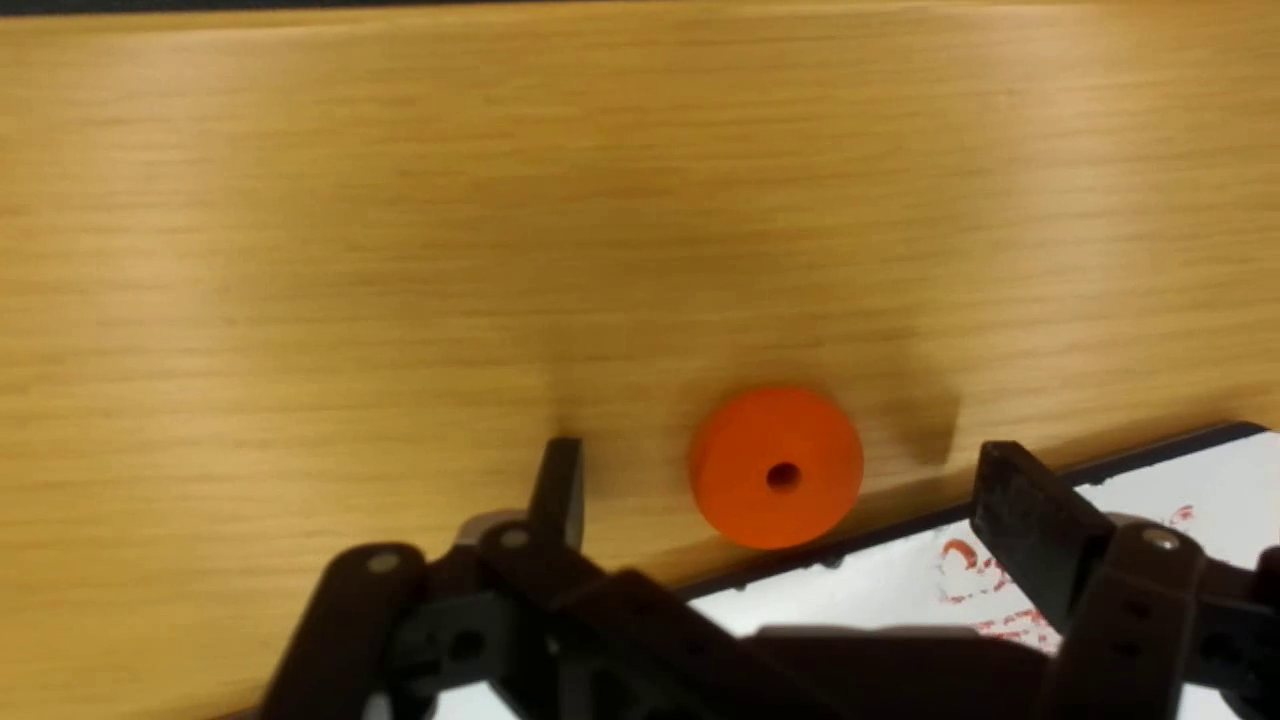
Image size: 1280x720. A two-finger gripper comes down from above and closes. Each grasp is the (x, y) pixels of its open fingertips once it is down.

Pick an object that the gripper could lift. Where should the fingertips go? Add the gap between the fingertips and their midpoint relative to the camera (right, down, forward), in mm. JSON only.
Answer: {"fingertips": [[651, 515], [892, 398]], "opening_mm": 59, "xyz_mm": [28, 21, 163]}

